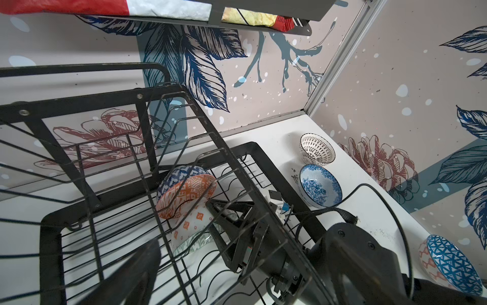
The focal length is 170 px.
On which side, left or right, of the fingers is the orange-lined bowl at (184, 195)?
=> Left
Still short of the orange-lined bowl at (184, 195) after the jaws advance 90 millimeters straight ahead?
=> Yep
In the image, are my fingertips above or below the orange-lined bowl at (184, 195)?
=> Below
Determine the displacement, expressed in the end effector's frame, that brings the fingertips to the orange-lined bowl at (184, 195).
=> 95 millimeters left, then 107 millimeters down, then 165 millimeters forward
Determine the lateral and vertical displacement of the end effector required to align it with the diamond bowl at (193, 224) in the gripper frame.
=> 79 millimeters left, then 146 millimeters down
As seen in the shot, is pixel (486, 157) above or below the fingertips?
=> Above
